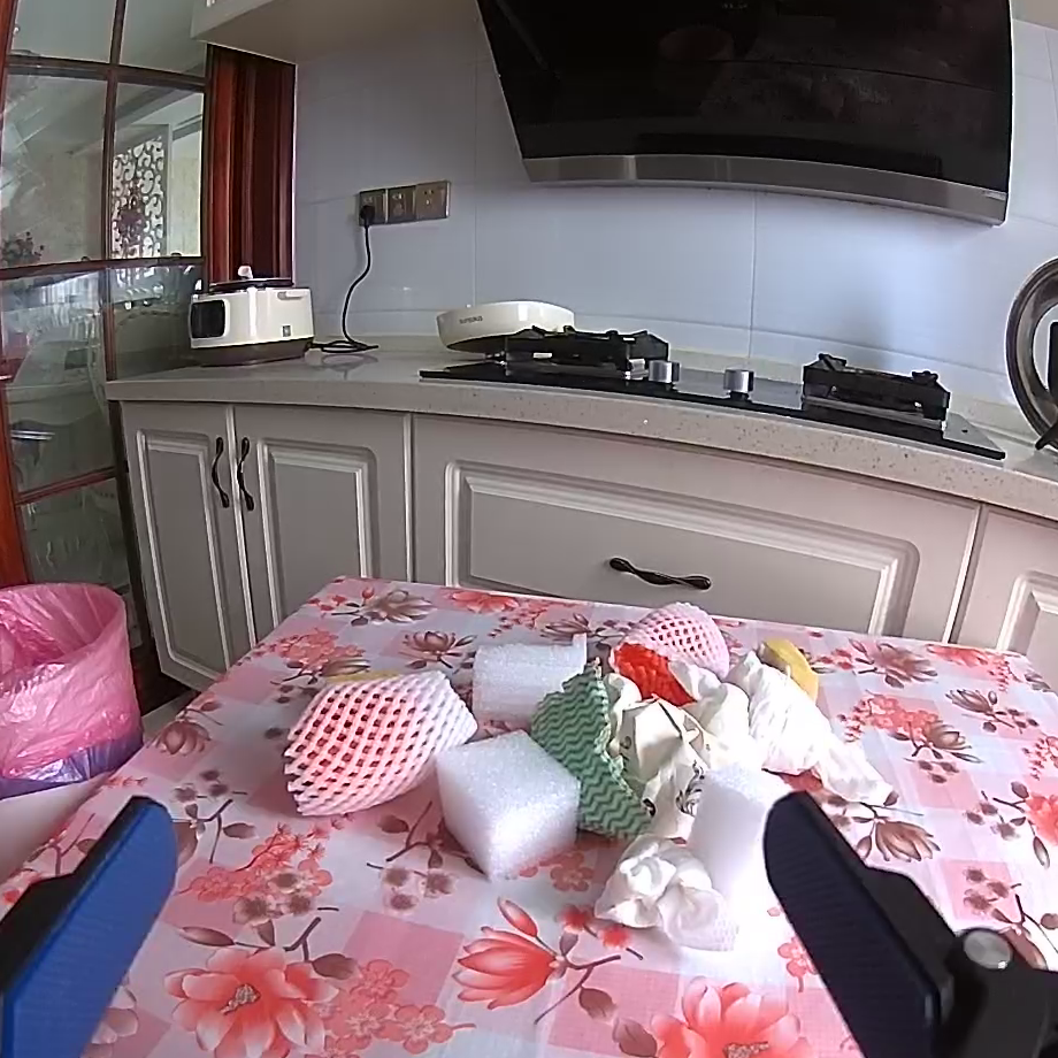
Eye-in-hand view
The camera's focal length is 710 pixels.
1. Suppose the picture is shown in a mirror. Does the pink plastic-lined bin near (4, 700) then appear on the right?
yes
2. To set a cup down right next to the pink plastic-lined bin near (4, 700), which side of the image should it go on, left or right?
left
